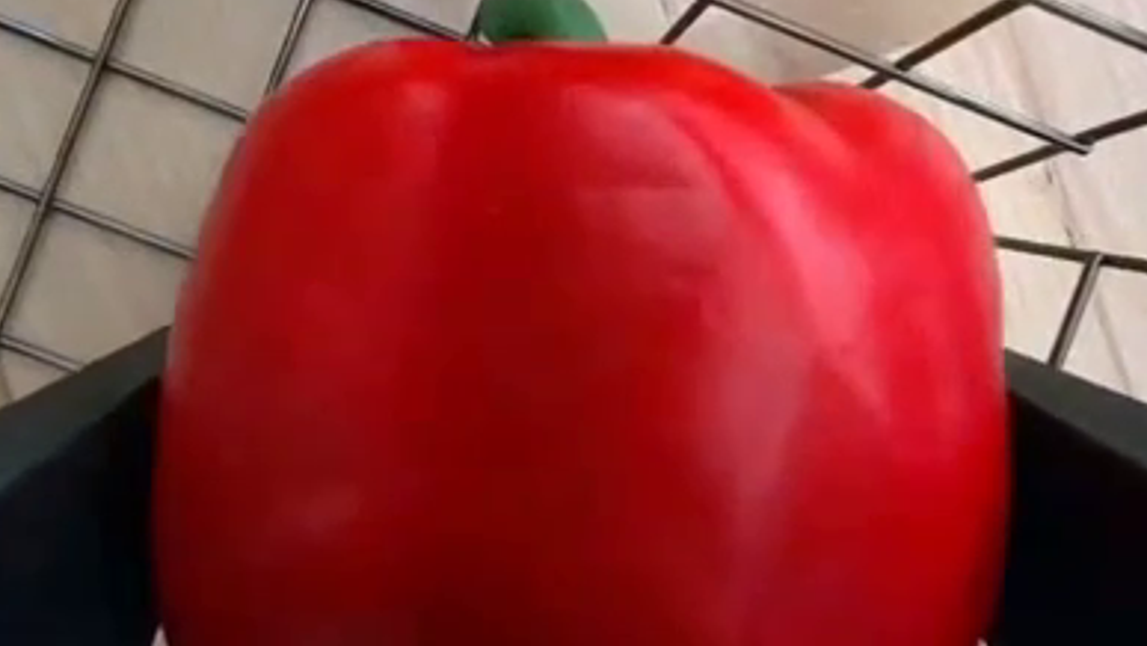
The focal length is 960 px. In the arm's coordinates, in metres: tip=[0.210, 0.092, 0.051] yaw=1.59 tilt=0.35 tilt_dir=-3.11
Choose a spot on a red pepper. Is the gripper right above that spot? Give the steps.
Red pepper: at (579, 389)
Spot straight below the gripper: (577, 359)
Offset right in the image ≈ -0.005 m
Offset up in the image ≈ 0.006 m, ignoring height (the point only appears below the landing spot because of the viewpoint)
Image right, in the arm's axes = (cos(yaw), sin(yaw)) = (cos(1.59), sin(1.59)) = (-0.019, 1.000)
Image up, in the arm's axes = (-sin(yaw), cos(yaw)) = (-1.000, -0.019)
Move = offset right * image right + offset up * image up = -0.005 * (-0.019, 1.000) + 0.006 * (-1.000, -0.019) = (-0.006, -0.005) m
Goal = tip + move = (0.210, 0.092) + (-0.006, -0.005) = (0.204, 0.087) m
Distance to move = sqrt((-0.006)^2 + (-0.005)^2) = 0.008 m
Lined up (within 0.02 m)? 0.008 < 0.02, so yes
